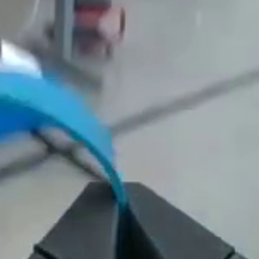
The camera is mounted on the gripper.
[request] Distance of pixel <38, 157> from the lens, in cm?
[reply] 231.8 cm
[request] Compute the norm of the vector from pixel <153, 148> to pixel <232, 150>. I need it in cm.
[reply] 34.8 cm
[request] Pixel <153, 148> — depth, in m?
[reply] 2.469 m
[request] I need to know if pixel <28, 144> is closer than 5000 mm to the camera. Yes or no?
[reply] yes
